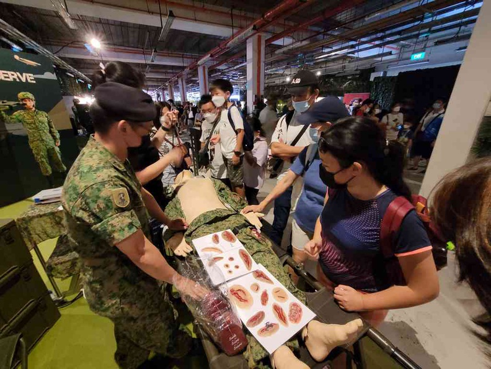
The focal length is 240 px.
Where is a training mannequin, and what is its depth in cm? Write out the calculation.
Location: (225, 215)
Endpoints: (179, 174), (324, 357)
Apparent size = √((324 − 179)² + (357 − 174)²) = 233 px
Actual size ≈ 126.7 cm
Depth = focal length × actual size / apparent size = 240 × 126.7 / 233 = 130.5 cm
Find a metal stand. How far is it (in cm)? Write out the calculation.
Location: (56, 288)
Endpoints: (33, 243), (72, 302)
Apparent size = √((72 − 33)² + (302 − 243)²) = 71 px
Actual size ≈ 45.6 cm
Depth = focal length × actual size / apparent size = 240 × 45.6 / 71 = 154.1 cm
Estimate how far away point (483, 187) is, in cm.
58.4
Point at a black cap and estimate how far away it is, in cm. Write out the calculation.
Location: (125, 102)
Endpoints: (94, 90), (156, 113)
Apparent size = √((156 − 94)² + (113 − 90)²) = 66 px
Actual size ≈ 22.9 cm
Depth = focal length × actual size / apparent size = 240 × 22.9 / 66 = 83.3 cm
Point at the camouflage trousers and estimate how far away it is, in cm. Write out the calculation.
Location: (259, 257)
Endpoints: (223, 210), (294, 350)
Apparent size = √((294 − 223)² + (350 − 210)²) = 157 px
Actual size ≈ 80.5 cm
Depth = focal length × actual size / apparent size = 240 × 80.5 / 157 = 123.1 cm
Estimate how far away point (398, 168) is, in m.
0.87
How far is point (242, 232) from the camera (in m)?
1.32
